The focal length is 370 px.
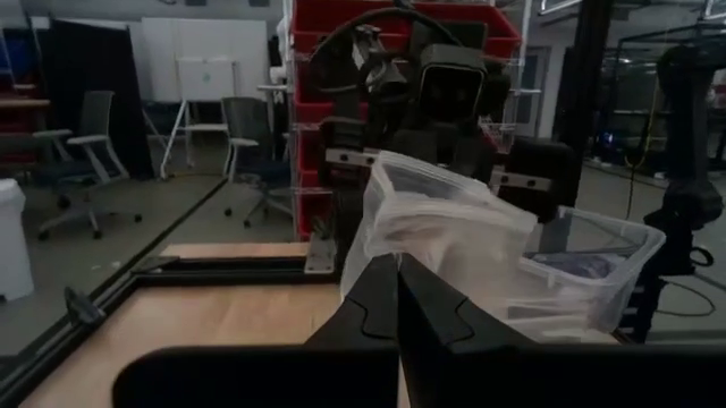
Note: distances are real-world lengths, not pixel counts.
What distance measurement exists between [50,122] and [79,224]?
1018 mm

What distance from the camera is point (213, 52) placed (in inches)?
175.84

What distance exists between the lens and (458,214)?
145 millimetres

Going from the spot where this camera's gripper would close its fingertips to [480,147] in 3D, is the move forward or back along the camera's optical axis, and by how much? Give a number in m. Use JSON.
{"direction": "forward", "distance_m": 0.144}

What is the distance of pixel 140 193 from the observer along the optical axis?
12.941ft

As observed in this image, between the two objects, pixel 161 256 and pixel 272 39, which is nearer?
pixel 161 256

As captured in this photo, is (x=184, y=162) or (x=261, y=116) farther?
(x=184, y=162)

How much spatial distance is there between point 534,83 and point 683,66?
4674 millimetres

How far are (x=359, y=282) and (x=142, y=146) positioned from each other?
15.950 feet

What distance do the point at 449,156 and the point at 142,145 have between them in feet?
15.54

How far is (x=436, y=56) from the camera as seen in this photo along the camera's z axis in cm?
25.8

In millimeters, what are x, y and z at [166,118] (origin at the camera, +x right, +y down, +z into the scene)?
(-2544, -1137, 4656)

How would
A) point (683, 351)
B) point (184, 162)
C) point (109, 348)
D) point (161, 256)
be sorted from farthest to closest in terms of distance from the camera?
point (184, 162), point (161, 256), point (109, 348), point (683, 351)

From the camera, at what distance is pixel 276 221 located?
3230 mm

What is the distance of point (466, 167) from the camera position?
24.5 centimetres

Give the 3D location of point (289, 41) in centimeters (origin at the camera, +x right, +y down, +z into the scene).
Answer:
(-37.0, -81.4, 179.1)

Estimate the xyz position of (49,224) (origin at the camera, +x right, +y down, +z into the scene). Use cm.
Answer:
(-248.8, 13.9, 285.6)

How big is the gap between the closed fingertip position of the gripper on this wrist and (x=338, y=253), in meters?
0.57

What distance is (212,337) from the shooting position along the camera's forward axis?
1.626 ft

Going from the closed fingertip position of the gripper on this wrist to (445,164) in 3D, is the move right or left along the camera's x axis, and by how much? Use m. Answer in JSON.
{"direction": "right", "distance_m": 0.048}

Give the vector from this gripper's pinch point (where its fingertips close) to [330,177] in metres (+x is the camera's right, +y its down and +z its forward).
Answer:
(-0.038, -0.043, 0.182)

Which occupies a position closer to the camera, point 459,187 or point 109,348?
point 459,187

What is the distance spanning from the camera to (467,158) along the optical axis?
0.25m

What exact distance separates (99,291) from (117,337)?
2.01m

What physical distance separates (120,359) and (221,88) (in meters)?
4.70

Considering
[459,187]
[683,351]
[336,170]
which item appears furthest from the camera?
[336,170]

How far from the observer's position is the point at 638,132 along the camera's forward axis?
16.235 ft
